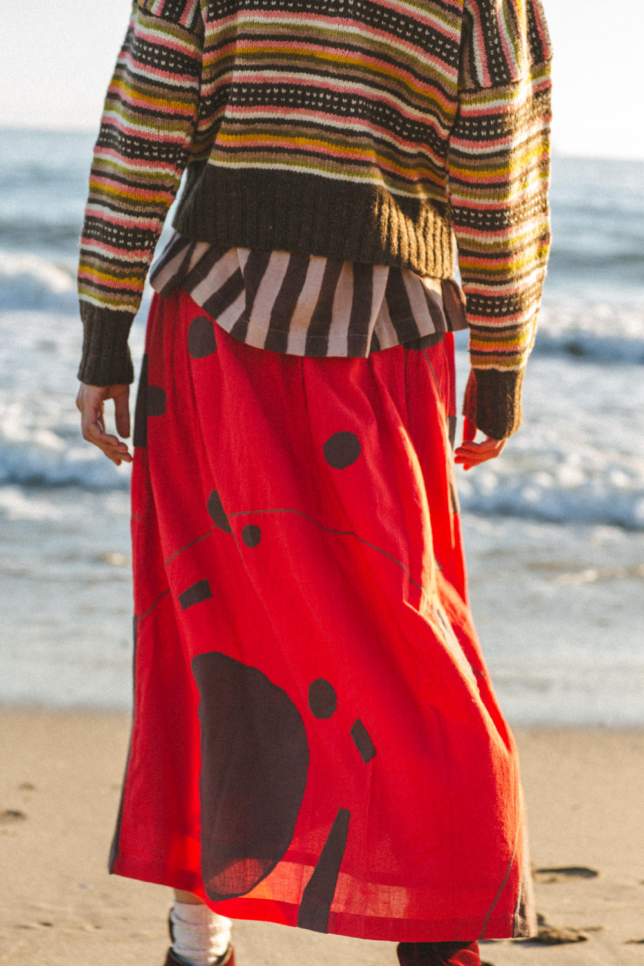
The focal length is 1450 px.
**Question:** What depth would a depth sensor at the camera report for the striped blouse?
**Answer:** 1.69 m

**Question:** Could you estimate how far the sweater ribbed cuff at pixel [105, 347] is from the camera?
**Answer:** 1.78 m

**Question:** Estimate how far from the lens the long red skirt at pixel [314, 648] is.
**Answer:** 1.69 m

